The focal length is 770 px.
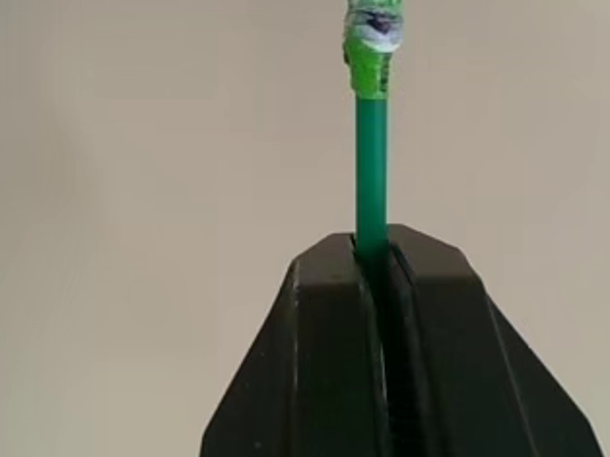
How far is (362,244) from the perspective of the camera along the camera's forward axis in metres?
0.09

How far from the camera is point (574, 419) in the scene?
0.07m

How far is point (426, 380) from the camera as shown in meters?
0.07

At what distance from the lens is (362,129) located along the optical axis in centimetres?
9.3

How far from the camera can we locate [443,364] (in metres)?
0.07

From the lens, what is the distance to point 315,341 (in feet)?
0.23

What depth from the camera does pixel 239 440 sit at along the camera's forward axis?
0.07 meters

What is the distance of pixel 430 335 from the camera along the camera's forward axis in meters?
0.07

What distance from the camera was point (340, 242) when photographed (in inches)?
3.59

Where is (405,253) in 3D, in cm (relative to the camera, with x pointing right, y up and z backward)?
(1.1, -0.3, -8.3)
